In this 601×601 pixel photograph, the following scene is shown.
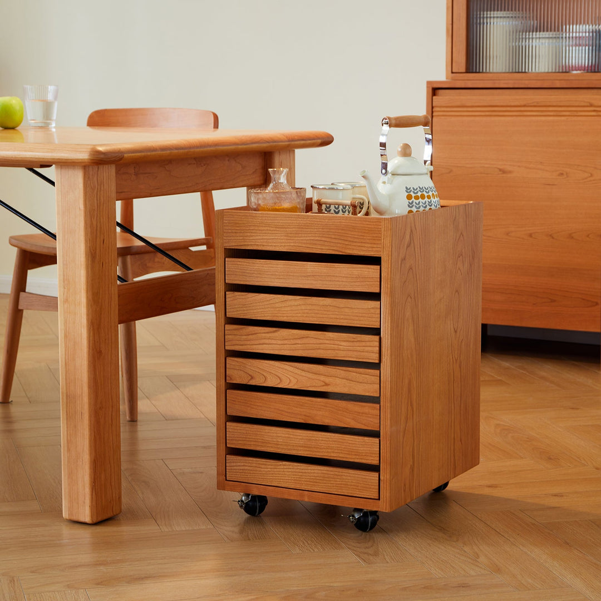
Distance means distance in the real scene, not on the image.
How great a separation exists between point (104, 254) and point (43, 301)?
130 cm

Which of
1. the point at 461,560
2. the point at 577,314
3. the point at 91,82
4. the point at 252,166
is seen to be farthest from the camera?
the point at 91,82

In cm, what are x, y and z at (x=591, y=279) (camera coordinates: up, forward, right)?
(7, 586, 93)

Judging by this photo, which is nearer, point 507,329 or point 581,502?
point 581,502

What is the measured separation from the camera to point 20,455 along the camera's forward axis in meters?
4.42

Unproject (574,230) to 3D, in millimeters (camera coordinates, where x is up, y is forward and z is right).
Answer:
(225, 5870, 873)

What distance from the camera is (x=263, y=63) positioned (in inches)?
291

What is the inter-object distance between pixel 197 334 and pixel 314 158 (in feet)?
2.93

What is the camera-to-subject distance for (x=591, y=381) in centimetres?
569

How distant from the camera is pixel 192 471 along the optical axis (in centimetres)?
418

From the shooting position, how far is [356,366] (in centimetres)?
334

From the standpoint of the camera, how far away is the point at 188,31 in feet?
24.9

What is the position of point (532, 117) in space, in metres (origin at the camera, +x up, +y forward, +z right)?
(0.59, 5.89, 0.74)

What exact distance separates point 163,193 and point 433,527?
2.90ft

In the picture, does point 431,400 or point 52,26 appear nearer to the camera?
point 431,400

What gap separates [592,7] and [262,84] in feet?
6.05

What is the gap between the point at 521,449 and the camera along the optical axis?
445 centimetres

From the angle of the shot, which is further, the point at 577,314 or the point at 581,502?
the point at 577,314

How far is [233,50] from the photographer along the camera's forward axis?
748 cm

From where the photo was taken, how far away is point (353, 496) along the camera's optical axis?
3.38 meters

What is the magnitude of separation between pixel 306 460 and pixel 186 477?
2.25 ft

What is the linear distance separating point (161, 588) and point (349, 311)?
23.5 inches

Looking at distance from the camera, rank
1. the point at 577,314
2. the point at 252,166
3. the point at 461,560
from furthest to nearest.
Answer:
the point at 577,314 → the point at 252,166 → the point at 461,560
